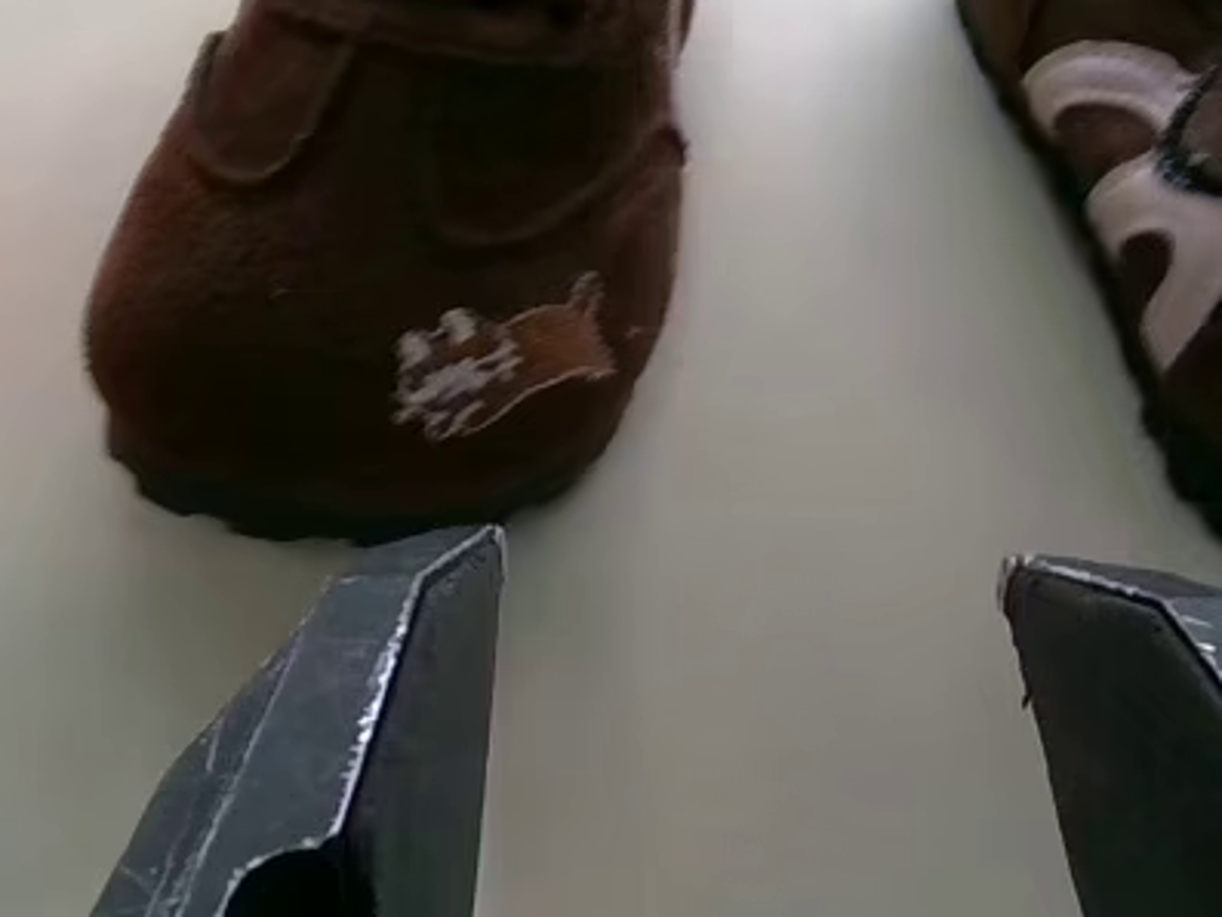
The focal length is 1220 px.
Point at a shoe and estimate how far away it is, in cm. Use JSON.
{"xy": [380, 306], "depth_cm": 17.3}
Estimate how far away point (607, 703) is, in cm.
18.3
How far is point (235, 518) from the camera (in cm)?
19.0
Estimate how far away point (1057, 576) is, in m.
0.094
